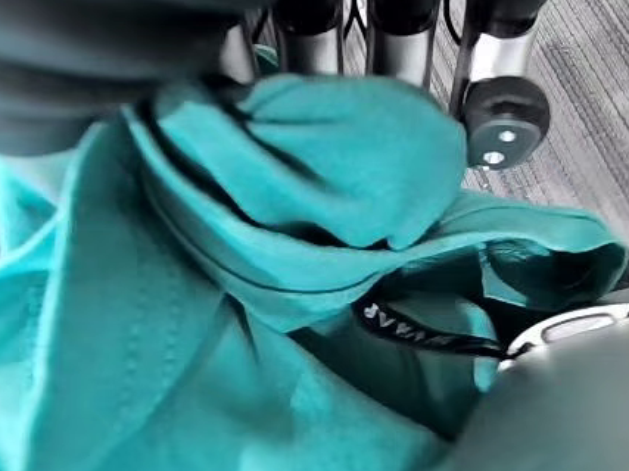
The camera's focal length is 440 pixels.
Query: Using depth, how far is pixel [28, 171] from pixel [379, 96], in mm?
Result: ~95 millimetres.
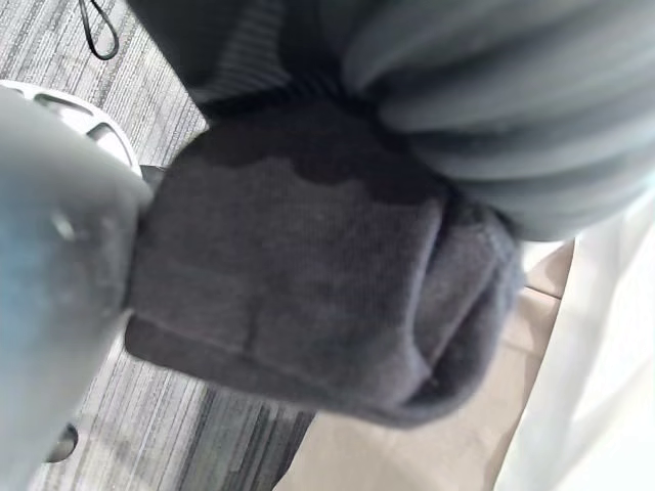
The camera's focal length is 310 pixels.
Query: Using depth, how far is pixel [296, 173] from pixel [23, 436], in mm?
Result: ~96 millimetres.
